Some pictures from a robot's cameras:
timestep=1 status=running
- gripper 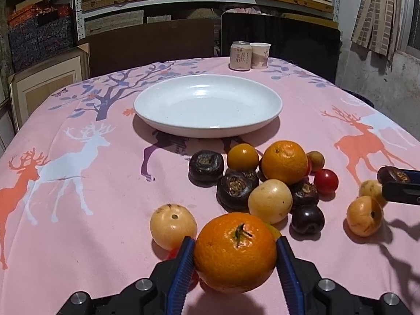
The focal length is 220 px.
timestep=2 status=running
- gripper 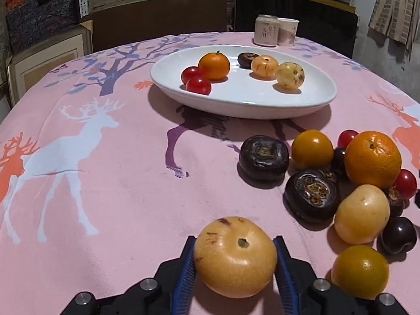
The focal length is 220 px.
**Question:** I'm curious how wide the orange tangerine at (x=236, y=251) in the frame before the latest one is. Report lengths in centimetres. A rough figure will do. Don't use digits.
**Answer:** Four centimetres.

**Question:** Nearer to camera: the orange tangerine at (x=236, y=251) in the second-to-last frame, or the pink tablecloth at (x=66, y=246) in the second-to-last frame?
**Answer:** The orange tangerine.

